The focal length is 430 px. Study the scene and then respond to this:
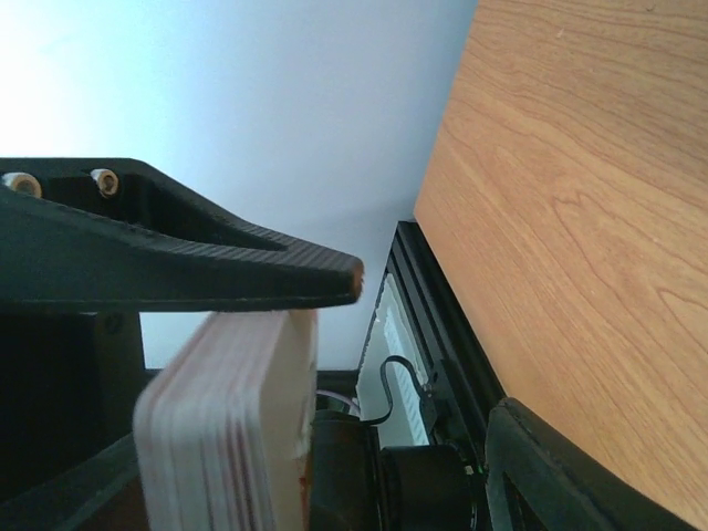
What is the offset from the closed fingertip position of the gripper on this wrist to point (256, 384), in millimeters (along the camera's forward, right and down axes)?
(-48, -12, -21)

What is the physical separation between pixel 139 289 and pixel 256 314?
0.019 m

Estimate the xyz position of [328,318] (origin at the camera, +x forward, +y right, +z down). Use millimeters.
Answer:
(613, -38, 75)

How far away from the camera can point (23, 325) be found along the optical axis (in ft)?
0.313

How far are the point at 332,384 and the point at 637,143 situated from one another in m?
0.551

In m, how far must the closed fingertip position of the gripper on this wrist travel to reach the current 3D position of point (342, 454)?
0.204

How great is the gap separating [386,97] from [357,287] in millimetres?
404

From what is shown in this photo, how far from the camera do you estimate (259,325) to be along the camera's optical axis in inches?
2.62

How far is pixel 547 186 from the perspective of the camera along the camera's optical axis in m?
0.254

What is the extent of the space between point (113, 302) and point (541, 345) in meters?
0.236

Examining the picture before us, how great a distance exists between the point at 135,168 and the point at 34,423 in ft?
0.209

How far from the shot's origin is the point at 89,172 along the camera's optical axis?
0.096 metres

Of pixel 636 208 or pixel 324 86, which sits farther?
pixel 324 86

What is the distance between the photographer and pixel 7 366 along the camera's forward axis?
0.301 feet

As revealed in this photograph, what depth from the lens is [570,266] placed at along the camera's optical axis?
0.758 feet

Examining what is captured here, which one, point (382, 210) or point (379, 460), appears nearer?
point (379, 460)

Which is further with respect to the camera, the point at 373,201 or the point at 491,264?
the point at 373,201

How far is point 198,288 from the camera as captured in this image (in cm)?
7.1

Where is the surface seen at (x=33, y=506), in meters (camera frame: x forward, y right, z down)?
(0.050, -0.037, 0.028)

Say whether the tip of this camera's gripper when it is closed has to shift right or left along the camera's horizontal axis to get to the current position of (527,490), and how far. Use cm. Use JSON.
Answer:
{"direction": "right", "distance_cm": 2.8}

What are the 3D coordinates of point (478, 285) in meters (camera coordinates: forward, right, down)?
(0.324, 0.093, 0.016)

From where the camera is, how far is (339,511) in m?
0.250

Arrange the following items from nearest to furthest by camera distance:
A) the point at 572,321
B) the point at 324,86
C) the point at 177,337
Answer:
the point at 572,321 < the point at 324,86 < the point at 177,337

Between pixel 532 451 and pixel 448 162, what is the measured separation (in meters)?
0.347

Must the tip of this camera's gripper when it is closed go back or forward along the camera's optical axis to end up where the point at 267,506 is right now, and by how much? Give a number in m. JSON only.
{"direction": "back", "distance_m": 0.051}

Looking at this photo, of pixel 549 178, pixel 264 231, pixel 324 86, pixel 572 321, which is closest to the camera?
pixel 264 231

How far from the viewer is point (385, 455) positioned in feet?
0.992
